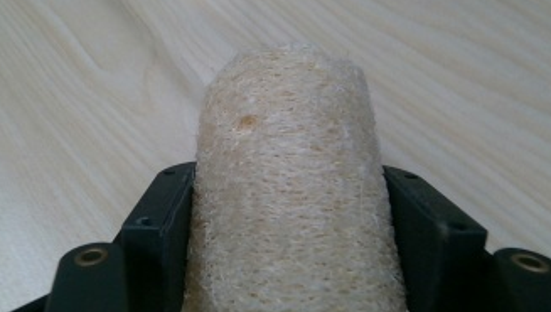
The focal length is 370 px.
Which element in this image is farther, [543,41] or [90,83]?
[543,41]

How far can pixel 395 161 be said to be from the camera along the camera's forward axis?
0.481 feet

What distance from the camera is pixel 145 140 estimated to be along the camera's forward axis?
5.59 inches

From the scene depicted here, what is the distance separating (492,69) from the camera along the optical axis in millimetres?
173

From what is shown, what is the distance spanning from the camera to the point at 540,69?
175 millimetres

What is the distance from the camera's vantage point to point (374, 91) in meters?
0.162

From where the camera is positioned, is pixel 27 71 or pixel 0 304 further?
pixel 27 71

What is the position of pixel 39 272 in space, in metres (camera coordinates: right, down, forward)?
(-0.079, 0.039, 0.116)

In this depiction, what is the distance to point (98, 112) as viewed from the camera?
146 millimetres

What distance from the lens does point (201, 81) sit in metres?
0.157

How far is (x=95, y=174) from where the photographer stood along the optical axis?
0.439ft

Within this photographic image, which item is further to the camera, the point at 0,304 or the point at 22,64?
the point at 22,64

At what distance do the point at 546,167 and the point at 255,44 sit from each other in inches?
5.12

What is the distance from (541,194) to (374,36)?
95 mm

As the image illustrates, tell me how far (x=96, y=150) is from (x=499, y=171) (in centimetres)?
15.7

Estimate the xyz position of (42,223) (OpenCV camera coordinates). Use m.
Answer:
(-0.083, 0.024, 0.124)

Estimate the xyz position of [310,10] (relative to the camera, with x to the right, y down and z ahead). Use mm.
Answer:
(17, -71, 183)

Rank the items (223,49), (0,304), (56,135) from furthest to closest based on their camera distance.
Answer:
(223,49), (56,135), (0,304)

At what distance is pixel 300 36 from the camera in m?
0.174

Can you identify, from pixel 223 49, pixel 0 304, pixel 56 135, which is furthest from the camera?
pixel 223 49

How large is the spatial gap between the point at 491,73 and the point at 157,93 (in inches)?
5.85

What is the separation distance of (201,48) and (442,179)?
0.116 metres

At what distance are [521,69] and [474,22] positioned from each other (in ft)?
0.106
